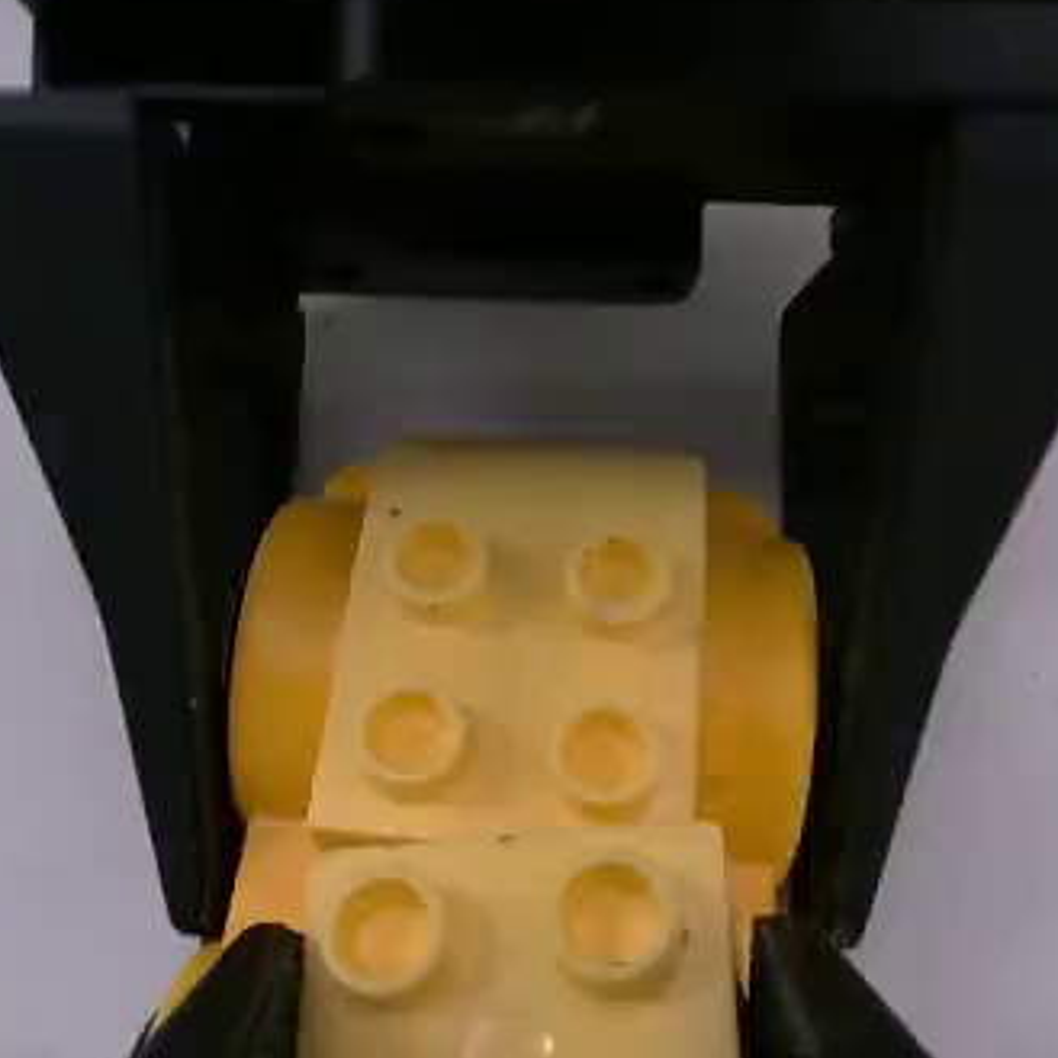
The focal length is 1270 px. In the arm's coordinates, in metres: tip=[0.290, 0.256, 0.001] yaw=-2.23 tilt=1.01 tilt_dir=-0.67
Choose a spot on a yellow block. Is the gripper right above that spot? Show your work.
Yellow block: at (509, 1053)
Spot straight below the gripper: (543, 995)
Error right in the picture ~ -0.004 m
Error up in the picture ~ -0.005 m
Picture right, in the arm's axes = (cos(yaw), sin(yaw)) = (cos(-2.23), sin(-2.23)) = (-0.612, -0.790)
Picture up, in the arm's axes = (-sin(yaw), cos(yaw)) = (0.790, -0.612)
Move = error right * picture right + error up * picture up = -0.004 * (-0.612, -0.790) + (-0.005) * (0.790, -0.612) = (-0.002, 0.006) m
New position = tip + move = (0.290, 0.256) + (-0.002, 0.006) = (0.288, 0.262) m
Distance to move = sqrt((-0.002)**2 + 0.006**2) = 0.006 m
Lined up (within 0.02 m)? 0.006 < 0.02, so yes
